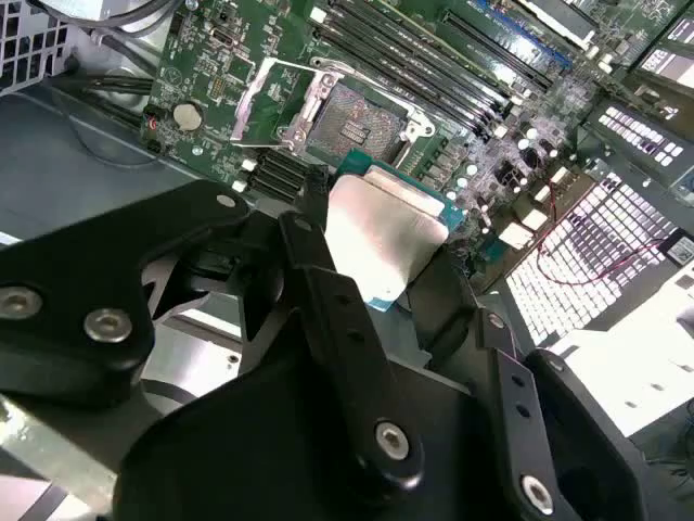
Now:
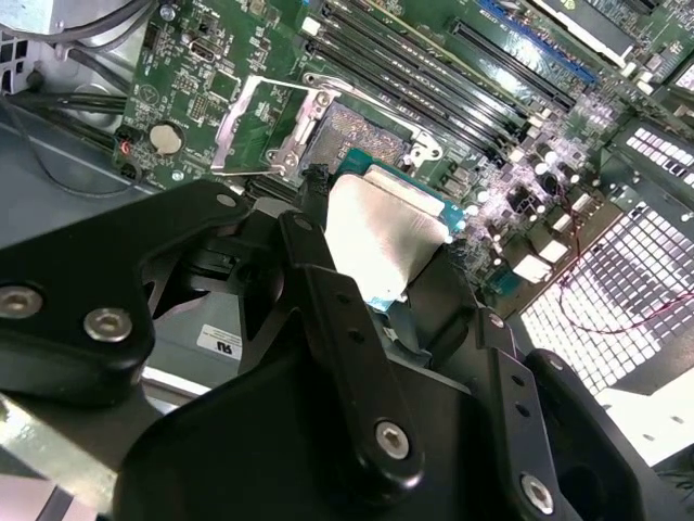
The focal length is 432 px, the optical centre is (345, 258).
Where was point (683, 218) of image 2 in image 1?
[644, 184]
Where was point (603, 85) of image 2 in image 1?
[576, 67]
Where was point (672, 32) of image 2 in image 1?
[638, 20]
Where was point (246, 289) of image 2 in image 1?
on the gripper
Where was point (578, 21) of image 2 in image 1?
[545, 9]
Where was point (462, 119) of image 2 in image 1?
[452, 99]
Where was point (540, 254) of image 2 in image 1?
[523, 222]
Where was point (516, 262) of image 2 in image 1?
[502, 229]
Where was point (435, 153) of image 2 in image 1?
[428, 130]
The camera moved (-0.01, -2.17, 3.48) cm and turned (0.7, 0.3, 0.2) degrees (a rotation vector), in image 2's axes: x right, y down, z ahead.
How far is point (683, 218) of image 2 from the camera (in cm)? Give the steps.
In image 1: (644, 184)
Lens distortion: small
With the camera's turn undone = (644, 184) rotated by (-0.7, -0.3, -0.2) degrees = (640, 189)
Parallax in x = 640 - 683 = -43 px
Pixels from centre = 640 - 345 = 295 px
Depth = (focal length × move right - pixels from centre × move ahead) / parallax = (432 × (-0.01) - 295 × 3.48) / (-43) = (-4.32 - 1026.6) / (-43) = -1030.92 / (-43) = 24.0 cm
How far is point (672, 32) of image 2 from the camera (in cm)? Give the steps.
In image 1: (638, 20)
Lens distortion: small
With the camera's turn undone = (638, 20) rotated by (-0.7, -0.3, -0.2) degrees = (632, 27)
Parallax in x = 632 - 672 = -40 px
Pixels from centre = 632 - 345 = 287 px
Depth = (focal length × move right - pixels from centre × move ahead) / parallax = (432 × (-0.01) - 287 × 3.48) / (-40) = (-4.32 - 998.76) / (-40) = -1003.08 / (-40) = 25.1 cm
